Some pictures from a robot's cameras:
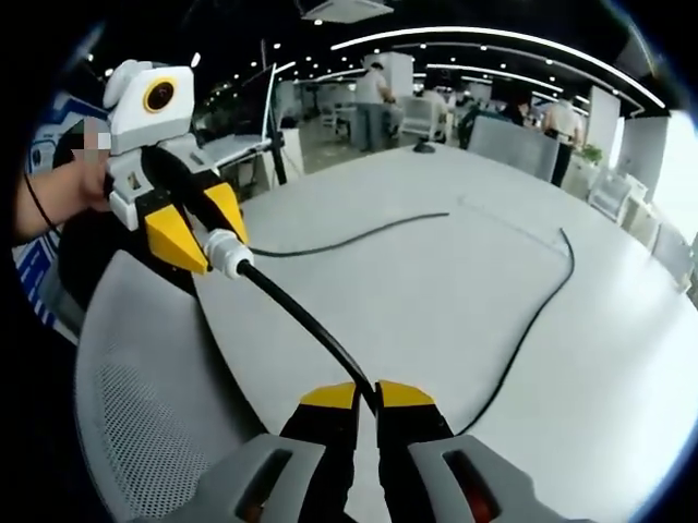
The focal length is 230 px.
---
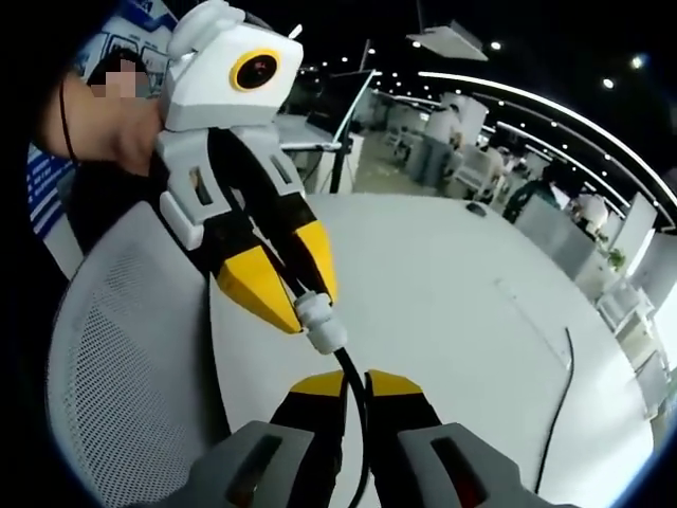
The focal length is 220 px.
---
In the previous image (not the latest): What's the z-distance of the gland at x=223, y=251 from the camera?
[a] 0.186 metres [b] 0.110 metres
b
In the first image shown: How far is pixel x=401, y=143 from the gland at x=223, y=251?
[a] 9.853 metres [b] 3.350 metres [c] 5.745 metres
b
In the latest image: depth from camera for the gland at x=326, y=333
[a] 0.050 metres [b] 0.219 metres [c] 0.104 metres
c
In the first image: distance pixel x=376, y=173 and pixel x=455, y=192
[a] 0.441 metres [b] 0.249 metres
b
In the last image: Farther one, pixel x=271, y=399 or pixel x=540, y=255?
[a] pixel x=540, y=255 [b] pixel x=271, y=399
a
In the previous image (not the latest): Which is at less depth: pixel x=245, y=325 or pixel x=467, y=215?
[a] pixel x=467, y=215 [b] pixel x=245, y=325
b
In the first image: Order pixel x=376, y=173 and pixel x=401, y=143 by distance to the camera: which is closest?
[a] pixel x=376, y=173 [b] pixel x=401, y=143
a
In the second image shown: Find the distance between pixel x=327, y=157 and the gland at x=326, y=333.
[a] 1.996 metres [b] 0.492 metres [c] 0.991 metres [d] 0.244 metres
a
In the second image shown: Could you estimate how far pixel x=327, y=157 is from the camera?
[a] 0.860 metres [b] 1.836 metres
b
